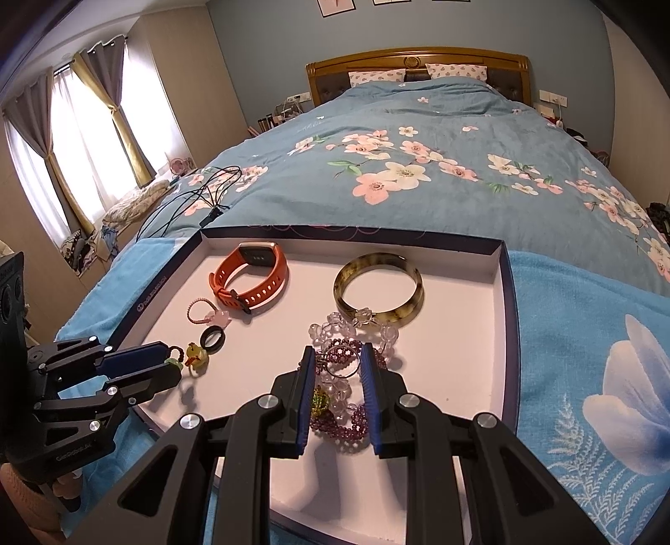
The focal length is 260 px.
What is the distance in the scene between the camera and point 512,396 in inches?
3.46

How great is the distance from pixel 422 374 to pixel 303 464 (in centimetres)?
8.1

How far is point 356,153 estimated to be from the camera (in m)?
0.482

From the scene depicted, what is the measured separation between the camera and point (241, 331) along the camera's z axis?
7.16 inches

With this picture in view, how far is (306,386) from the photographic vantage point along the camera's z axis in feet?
0.296

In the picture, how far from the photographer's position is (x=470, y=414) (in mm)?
109

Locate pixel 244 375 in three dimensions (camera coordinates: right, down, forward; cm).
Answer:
(-6.0, 5.6, 15.6)

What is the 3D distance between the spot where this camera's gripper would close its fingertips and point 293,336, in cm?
5.0

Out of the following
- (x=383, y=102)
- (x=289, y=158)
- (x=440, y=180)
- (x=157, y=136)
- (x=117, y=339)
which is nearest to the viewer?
(x=117, y=339)

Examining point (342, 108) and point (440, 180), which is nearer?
point (440, 180)

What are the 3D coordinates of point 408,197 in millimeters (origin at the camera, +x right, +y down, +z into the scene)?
(112, -144, 370)

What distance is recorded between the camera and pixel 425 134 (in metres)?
0.631

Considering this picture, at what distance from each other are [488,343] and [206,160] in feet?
8.728

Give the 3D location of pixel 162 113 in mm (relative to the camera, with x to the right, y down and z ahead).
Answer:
(-1611, -1637, 1537)

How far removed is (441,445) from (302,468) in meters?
0.086

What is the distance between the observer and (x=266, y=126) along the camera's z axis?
1.956 metres

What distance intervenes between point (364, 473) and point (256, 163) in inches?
38.68

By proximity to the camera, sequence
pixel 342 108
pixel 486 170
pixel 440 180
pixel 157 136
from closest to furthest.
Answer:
pixel 440 180 → pixel 486 170 → pixel 342 108 → pixel 157 136

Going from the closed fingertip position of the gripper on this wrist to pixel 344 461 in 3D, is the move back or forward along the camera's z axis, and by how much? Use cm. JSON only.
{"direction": "back", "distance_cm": 2.0}

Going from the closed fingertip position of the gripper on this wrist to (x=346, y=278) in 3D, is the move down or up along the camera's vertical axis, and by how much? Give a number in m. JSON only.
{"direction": "up", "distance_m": 0.045}

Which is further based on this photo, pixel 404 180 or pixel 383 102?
pixel 383 102

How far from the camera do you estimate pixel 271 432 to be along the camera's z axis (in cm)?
6.8

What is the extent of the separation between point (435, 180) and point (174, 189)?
41.40 inches

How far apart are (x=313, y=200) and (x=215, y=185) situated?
23.51 inches

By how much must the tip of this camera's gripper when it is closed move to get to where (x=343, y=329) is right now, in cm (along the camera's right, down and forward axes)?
(0.3, -1.3, 2.6)

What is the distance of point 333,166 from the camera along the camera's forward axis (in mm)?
457

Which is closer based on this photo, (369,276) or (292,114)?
(369,276)
